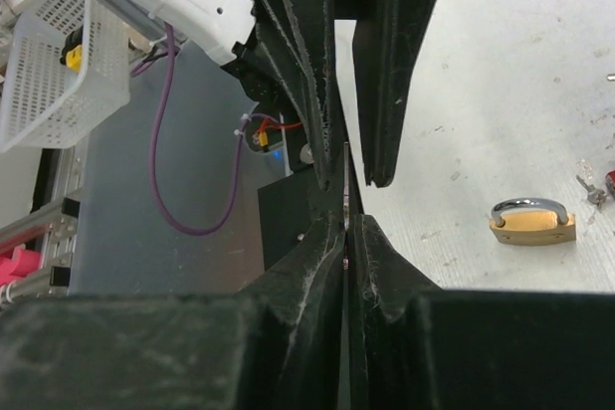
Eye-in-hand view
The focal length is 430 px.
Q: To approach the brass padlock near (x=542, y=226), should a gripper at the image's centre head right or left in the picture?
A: right
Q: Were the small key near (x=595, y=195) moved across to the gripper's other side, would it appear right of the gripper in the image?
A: no
